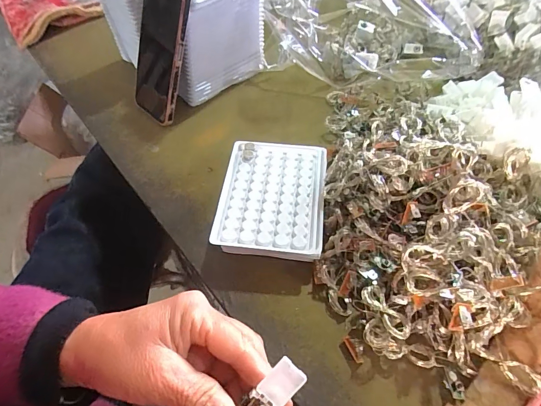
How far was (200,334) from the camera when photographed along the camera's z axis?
0.226m

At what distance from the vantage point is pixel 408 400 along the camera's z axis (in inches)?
10.36

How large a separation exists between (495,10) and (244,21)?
31.4cm

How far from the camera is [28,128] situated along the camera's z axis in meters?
1.185

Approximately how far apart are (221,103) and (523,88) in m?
0.352

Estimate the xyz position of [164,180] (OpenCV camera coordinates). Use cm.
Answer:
(-12.2, -2.5, 40.1)

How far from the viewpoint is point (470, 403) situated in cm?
25.0

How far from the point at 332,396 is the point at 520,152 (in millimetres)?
257

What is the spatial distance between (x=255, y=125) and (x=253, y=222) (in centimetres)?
17.6

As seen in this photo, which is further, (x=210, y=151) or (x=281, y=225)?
(x=210, y=151)

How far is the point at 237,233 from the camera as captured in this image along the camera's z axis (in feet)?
1.042

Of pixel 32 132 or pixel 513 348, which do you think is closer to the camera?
pixel 513 348

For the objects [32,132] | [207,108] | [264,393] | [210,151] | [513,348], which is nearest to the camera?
[264,393]

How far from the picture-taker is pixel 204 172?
1.336ft

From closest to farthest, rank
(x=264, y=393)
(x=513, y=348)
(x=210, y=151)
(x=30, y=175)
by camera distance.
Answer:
(x=264, y=393), (x=513, y=348), (x=210, y=151), (x=30, y=175)

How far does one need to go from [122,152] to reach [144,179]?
0.186 ft

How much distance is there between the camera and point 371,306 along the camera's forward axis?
0.283 metres

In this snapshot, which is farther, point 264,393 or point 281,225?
point 281,225

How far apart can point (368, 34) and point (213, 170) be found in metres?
0.302

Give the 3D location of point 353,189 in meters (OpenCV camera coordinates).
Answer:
(0.078, -0.013, 0.329)

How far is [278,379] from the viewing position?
0.720 feet

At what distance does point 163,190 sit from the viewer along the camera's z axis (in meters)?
0.393

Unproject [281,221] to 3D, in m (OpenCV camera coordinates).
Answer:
(0.010, 0.017, 0.324)
